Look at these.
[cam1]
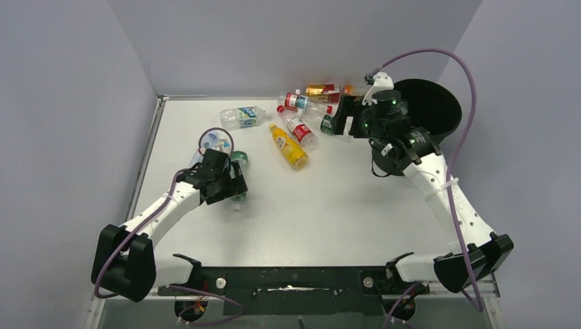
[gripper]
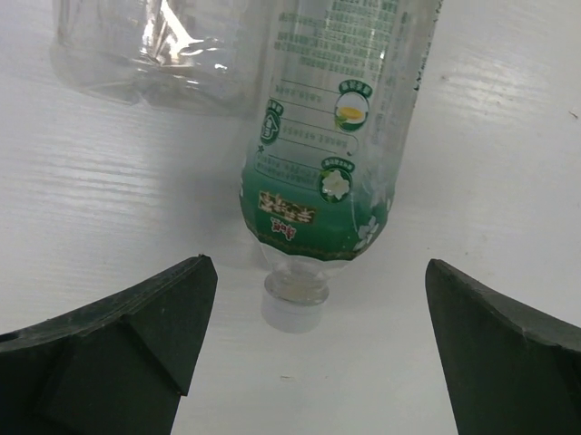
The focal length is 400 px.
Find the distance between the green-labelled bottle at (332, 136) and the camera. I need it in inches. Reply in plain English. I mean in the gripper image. Seen from the camera, the green-labelled bottle at (332, 136) lies at a depth of 5.3 inches.
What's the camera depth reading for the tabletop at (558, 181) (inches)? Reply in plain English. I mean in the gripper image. From where the picture was taken, the tabletop at (558, 181) is about 9.0 inches away.
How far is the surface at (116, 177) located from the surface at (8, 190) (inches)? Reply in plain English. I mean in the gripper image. Measured point to point, the surface at (116, 177) and the surface at (8, 190) are 1.7 inches apart.
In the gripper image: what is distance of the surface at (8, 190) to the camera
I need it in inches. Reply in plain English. Relative to the camera, the surface at (8, 190) sits at a depth of 7.3 inches.
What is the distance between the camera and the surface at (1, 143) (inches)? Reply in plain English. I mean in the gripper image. Seen from the camera, the surface at (1, 143) lies at a depth of 7.0 inches.
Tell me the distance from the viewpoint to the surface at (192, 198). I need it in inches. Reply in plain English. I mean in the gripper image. The camera is separated from the surface at (192, 198) by 7.8 inches.
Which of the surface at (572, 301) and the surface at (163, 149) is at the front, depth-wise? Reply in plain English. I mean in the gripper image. Between the surface at (572, 301) and the surface at (163, 149), the one closer to the camera is the surface at (163, 149).
